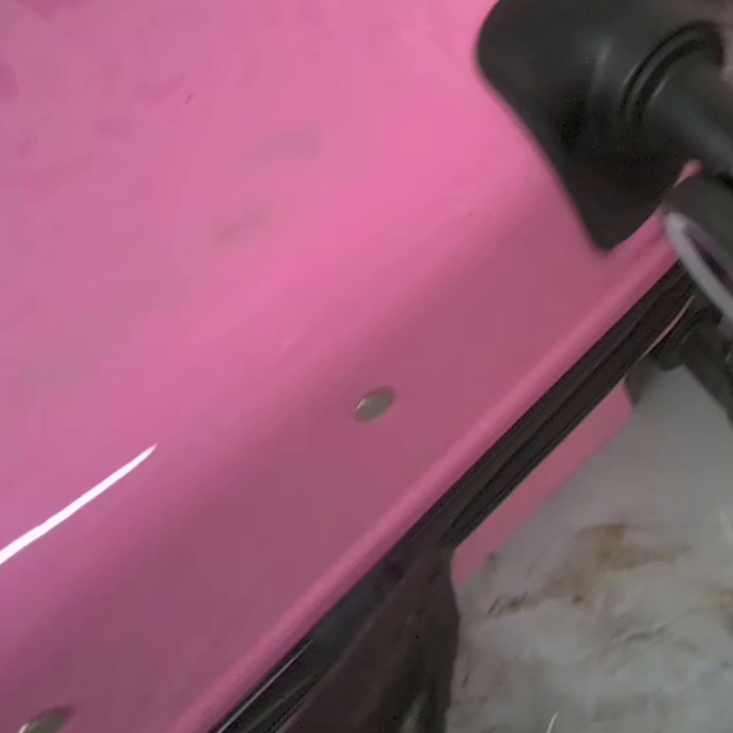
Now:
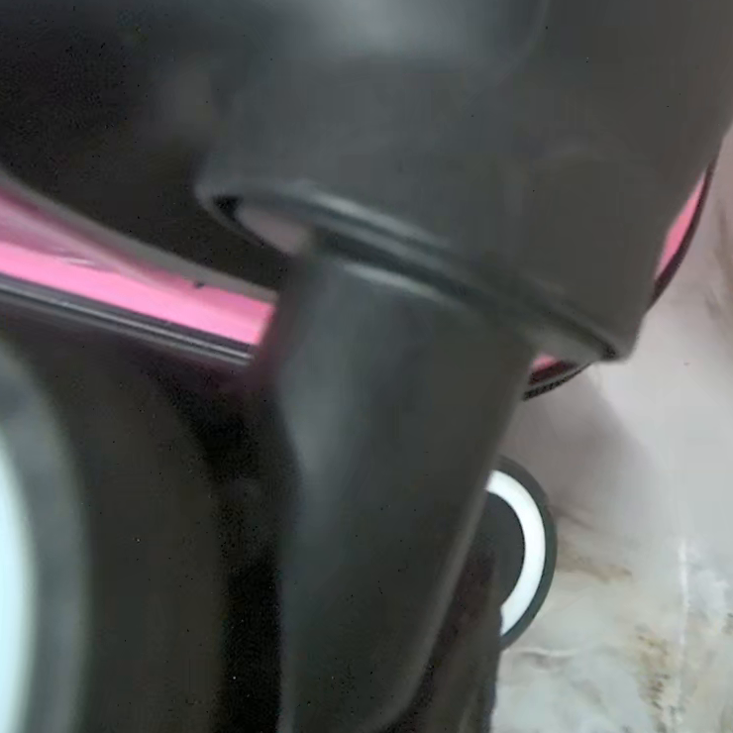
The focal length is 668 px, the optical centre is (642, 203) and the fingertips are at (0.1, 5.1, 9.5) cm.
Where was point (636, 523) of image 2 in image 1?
[681, 511]
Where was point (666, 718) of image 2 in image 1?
out of view
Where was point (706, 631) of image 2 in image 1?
out of view
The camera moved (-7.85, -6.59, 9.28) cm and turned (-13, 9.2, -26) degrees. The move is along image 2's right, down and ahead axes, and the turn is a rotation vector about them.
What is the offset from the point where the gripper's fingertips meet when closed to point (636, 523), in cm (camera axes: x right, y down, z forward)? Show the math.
Match in image 1: (681, 511)
Lens distortion: small
With the camera's turn undone = (681, 511) rotated by (13, -9.2, 26) degrees = (479, 314)
Parallax in y = 314 - 523 = -209 px
Pixels from centre = 314 - 203 = 111 px
Depth = (focal length * move down - pixels from centre * move ahead) / parallax = (668 * (-6.59) - 111 * 9.28) / (-209) = (-4402.12 - 1030.08) / (-209) = -5432.2 / (-209) = 26.0 cm
Right of the camera: about -0.2 cm
Down from the camera: about 11.6 cm
Offset = (right, down, depth) - fingertips = (-0.2, 11.6, 26.0) - (0.1, 5.1, 9.5) = (-0.3, 6.5, 16.5) cm
Is that point where the fingertips would close? no
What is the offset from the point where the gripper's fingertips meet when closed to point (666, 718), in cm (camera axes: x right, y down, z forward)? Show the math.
Match in image 1: out of view, so can't triangulate
Depth by eye: about 24.0 cm
Right of the camera: about 0.9 cm
Down from the camera: about 17.3 cm
Offset = (right, down, depth) - fingertips = (0.9, 17.3, 24.0) - (0.1, 5.1, 9.5) = (0.8, 12.2, 14.5) cm
Is that point where the fingertips would close? no
